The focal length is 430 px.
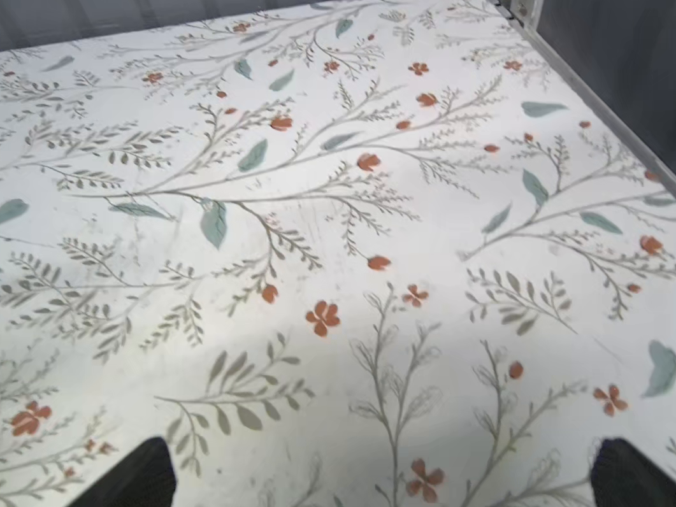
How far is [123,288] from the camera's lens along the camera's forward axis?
231mm

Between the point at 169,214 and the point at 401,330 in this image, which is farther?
the point at 169,214

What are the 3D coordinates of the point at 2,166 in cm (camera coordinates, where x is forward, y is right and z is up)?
(29.5, -20.8, 5.3)

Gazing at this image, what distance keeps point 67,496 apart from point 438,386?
145 mm

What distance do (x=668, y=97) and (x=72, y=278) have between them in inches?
15.44

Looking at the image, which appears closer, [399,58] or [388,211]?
[388,211]

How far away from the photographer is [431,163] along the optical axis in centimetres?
25.6

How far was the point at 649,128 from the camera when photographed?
0.963 feet

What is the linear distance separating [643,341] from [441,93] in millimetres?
195

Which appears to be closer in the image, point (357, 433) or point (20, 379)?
point (357, 433)

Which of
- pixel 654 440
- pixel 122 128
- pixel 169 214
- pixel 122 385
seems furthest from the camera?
pixel 122 128

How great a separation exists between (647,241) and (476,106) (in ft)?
0.442

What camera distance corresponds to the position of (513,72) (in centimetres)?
30.0

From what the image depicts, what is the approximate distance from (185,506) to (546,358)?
153 millimetres

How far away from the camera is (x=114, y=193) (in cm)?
27.0

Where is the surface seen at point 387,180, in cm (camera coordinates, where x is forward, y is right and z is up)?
(25.2, 3.1, 4.1)

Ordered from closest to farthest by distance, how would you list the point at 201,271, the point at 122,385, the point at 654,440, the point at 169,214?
the point at 654,440
the point at 122,385
the point at 201,271
the point at 169,214

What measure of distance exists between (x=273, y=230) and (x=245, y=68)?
0.159m

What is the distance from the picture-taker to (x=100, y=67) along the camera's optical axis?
0.356 meters

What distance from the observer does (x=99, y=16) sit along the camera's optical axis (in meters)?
0.391

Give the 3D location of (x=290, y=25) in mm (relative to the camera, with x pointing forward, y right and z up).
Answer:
(369, -40, 186)

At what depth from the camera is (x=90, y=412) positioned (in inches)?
7.75

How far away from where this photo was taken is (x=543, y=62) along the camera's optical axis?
0.993ft
